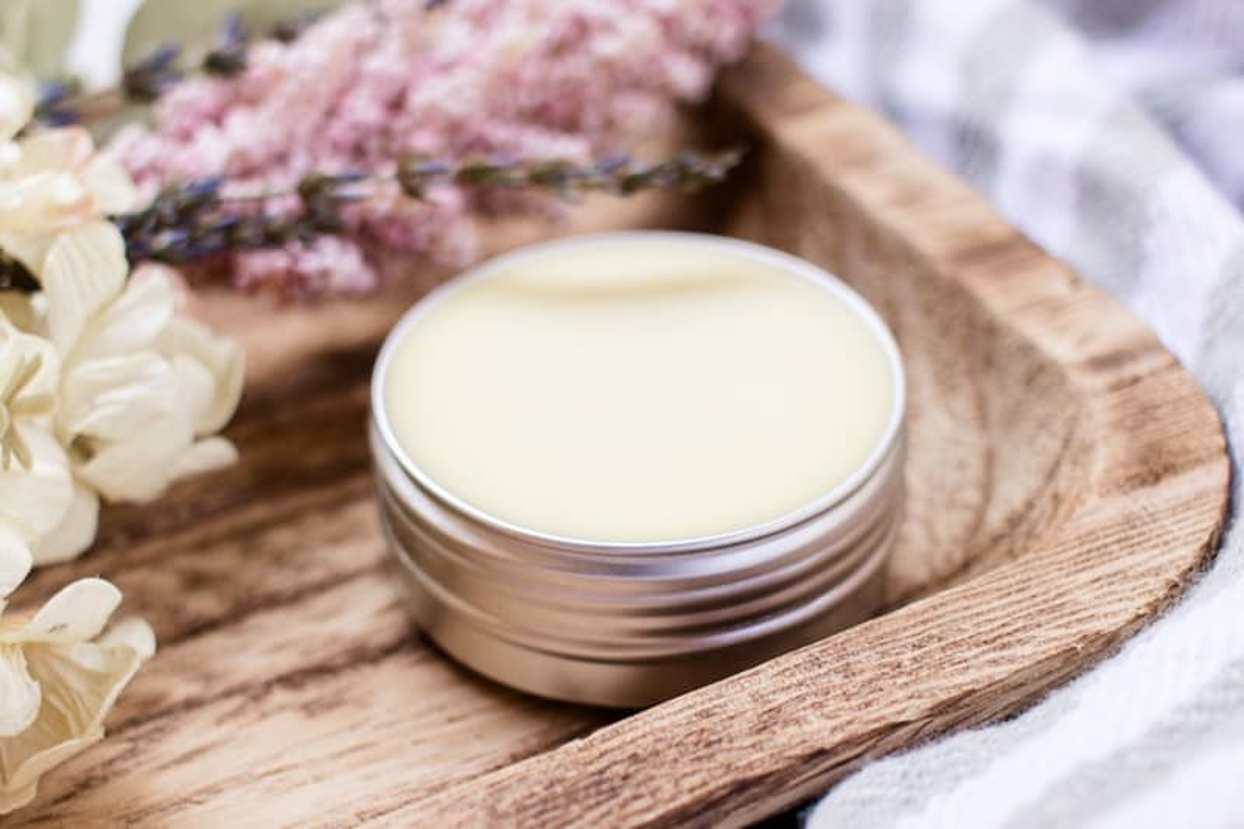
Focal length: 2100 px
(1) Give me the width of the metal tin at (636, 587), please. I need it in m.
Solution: 0.061 m
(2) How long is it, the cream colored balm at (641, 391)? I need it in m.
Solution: 0.069 m
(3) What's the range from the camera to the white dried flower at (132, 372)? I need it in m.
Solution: 0.258 m
